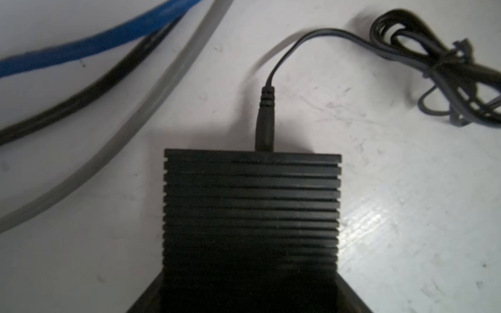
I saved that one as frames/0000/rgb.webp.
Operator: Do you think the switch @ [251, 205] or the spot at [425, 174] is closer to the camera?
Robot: The switch @ [251, 205].
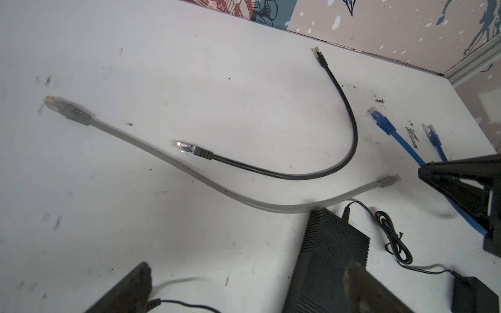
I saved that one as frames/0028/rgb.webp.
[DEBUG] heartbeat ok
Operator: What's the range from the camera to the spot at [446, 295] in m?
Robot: 0.27 m.
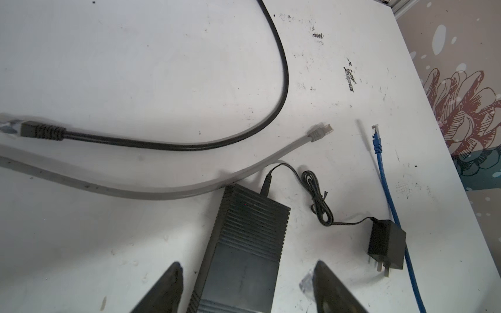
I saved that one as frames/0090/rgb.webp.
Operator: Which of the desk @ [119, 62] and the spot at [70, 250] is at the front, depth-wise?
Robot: The spot at [70, 250].
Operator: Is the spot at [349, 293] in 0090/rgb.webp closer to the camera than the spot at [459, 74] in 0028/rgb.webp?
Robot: Yes.
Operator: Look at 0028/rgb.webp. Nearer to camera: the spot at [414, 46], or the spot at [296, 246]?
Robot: The spot at [296, 246].
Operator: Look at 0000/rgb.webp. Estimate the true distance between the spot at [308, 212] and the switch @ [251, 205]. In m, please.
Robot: 0.02 m.
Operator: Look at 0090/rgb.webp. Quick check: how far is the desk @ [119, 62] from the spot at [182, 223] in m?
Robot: 0.16 m.
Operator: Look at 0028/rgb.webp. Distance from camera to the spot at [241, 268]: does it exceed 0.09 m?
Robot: Yes.
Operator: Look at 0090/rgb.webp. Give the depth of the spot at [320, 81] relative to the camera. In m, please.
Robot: 0.33 m.
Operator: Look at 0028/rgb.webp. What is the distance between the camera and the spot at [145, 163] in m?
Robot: 0.21 m.
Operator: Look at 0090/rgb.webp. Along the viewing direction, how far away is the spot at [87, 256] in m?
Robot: 0.15 m.
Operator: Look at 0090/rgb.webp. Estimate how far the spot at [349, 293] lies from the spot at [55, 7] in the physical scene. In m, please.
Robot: 0.30 m.
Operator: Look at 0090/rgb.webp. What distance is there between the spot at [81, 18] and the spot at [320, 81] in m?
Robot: 0.31 m.
